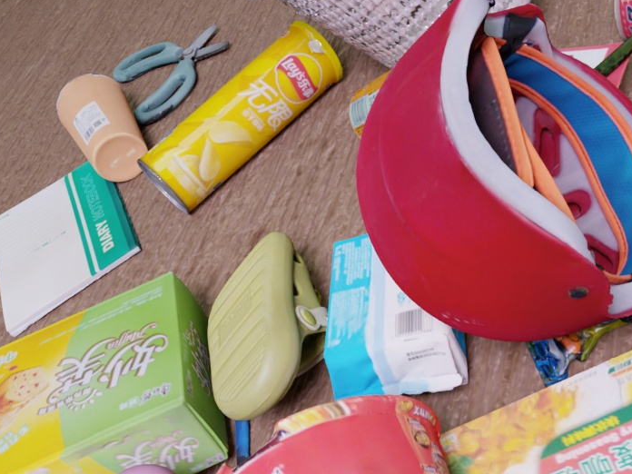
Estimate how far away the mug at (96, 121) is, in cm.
91.0
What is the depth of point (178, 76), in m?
0.985
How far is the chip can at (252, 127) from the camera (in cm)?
81.8
